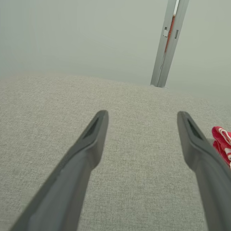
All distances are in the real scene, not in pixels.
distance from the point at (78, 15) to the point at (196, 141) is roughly 29.1 in
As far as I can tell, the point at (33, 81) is 16.9 in from the camera.
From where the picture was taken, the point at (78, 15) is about 26.4 in away.
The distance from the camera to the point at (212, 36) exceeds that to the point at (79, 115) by 13.8 in.
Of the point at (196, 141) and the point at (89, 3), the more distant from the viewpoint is the point at (89, 3).
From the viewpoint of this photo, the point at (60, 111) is 12.8 in away.
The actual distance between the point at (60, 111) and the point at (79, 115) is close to 1.4 in.
